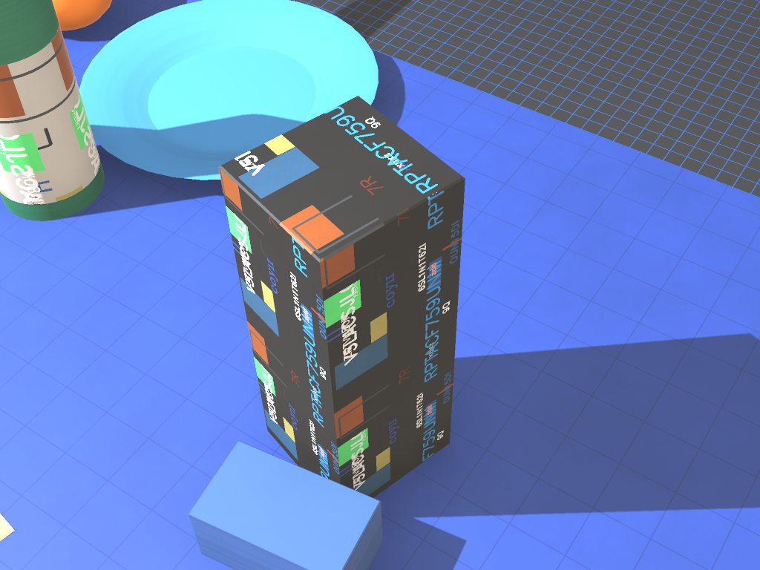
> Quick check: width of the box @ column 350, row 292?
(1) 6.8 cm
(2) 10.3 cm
(2) 10.3 cm
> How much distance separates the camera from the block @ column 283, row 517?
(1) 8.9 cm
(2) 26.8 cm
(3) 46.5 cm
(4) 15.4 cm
(3) 46.5 cm
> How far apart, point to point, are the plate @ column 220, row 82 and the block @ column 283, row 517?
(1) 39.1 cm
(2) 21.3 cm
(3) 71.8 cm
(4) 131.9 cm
(1) 39.1 cm
